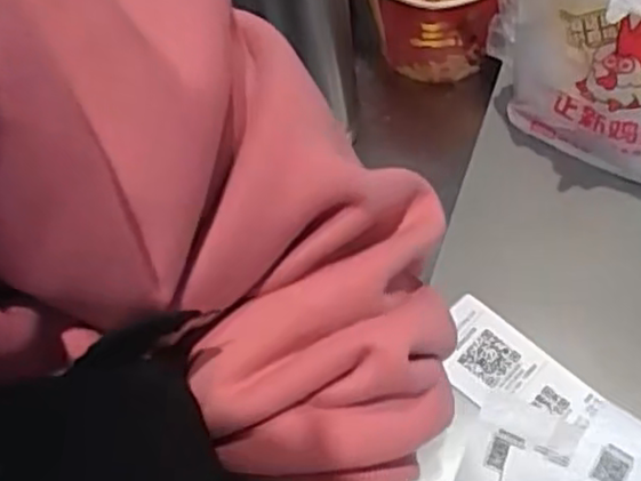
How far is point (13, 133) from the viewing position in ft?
0.580

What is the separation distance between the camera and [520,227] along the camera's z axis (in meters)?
0.562

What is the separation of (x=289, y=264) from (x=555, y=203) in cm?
34.2

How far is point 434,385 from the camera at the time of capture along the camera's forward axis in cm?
27.1

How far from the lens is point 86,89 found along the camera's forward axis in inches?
8.33

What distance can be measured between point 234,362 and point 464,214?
344mm

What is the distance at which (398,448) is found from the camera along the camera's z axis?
263 mm

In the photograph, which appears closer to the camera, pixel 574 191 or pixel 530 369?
pixel 530 369

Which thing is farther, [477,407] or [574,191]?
[574,191]

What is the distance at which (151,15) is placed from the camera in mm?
231

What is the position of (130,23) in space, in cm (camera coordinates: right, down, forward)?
(-4.8, -5.6, 22.5)

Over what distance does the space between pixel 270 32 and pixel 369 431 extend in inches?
5.64

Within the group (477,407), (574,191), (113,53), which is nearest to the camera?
(113,53)

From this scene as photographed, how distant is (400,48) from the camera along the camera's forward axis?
67.5 centimetres

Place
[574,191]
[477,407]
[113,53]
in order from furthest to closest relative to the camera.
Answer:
[574,191]
[477,407]
[113,53]

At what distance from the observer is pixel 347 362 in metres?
0.250

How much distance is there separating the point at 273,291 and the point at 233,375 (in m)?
0.029

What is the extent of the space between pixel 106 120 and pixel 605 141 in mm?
392

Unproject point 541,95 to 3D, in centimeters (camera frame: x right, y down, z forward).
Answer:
(15.5, -10.1, 55.0)

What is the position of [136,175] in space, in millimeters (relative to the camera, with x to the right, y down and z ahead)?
(-46, -16, 220)

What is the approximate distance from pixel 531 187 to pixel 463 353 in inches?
5.69

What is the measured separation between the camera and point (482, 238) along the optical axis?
572 millimetres
